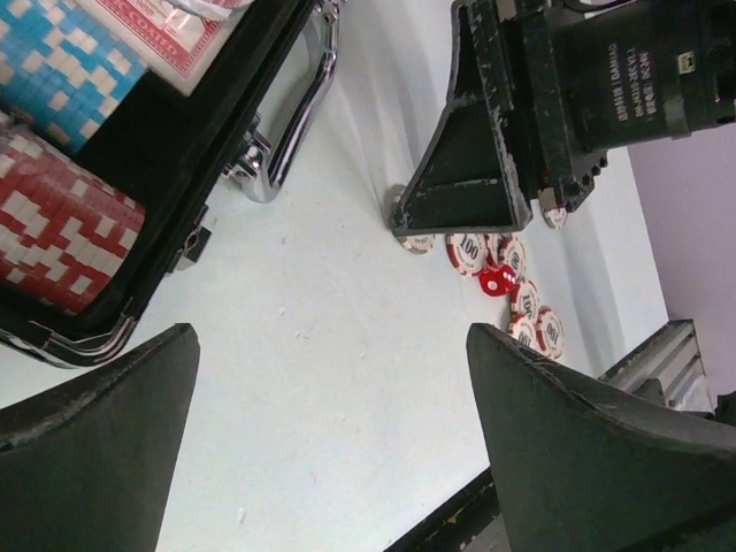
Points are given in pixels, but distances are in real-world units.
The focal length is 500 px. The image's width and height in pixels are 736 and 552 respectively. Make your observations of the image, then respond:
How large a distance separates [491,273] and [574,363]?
14.9 centimetres

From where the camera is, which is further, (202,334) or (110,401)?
(202,334)

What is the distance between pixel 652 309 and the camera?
60.4 centimetres

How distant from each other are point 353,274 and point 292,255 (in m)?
0.040

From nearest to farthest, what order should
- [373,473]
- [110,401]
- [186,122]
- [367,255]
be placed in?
1. [110,401]
2. [186,122]
3. [373,473]
4. [367,255]

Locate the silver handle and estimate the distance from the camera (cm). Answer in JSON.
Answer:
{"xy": [293, 128], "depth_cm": 23.6}

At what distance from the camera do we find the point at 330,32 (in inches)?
9.82

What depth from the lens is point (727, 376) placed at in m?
0.686

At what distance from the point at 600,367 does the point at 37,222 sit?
1.539 ft

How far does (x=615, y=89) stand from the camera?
200 mm

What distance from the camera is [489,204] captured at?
239 millimetres

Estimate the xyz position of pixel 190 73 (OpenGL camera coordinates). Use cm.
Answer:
(-6.7, 7.6, -18.1)

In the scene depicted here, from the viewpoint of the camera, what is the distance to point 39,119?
0.439 ft

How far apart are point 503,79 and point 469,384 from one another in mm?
187

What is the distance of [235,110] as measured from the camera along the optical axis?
183mm

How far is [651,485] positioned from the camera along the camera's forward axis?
64 mm

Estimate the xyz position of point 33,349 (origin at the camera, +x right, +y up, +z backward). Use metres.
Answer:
(-0.090, -0.020, -0.126)

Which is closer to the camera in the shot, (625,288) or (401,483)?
(401,483)
